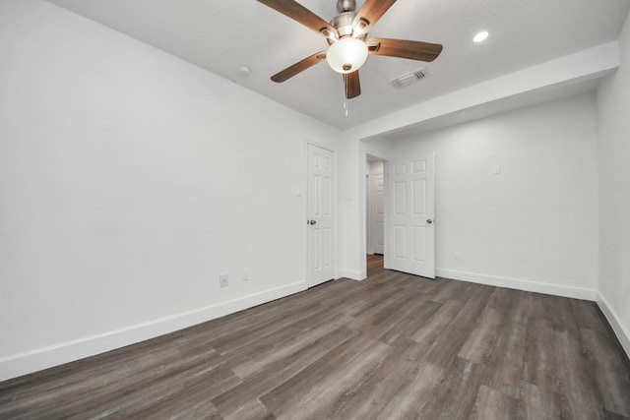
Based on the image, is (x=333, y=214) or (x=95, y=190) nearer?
(x=95, y=190)

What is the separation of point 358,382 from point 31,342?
7.35ft

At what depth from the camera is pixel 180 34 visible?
192 cm

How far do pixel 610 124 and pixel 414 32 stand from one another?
2.19 m

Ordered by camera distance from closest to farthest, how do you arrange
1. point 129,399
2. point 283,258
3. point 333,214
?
point 129,399 < point 283,258 < point 333,214

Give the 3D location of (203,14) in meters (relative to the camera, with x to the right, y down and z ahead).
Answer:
(-0.84, -1.48, 1.71)

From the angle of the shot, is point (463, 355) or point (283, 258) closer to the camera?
point (463, 355)

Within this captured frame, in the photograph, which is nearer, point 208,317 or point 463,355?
point 463,355

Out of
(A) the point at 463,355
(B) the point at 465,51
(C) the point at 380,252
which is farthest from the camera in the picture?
(C) the point at 380,252

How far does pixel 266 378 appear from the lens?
1522 mm

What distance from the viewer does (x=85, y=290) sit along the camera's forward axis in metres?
1.74

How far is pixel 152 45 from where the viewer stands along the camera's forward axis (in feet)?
6.73

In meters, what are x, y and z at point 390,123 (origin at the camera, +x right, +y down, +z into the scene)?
(1.12, -1.29, 3.39)

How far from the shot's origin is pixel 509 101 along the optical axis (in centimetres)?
277

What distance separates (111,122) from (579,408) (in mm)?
3684

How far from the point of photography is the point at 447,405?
130cm

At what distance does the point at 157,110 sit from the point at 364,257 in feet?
10.9

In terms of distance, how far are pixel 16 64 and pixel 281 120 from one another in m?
2.20

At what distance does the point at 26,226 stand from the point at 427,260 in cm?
453

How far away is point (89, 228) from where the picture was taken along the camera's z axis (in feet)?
5.79

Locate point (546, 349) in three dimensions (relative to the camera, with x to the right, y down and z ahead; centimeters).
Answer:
(185, 112, 182)

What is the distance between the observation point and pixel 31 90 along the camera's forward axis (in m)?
1.59

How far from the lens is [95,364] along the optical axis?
166 centimetres
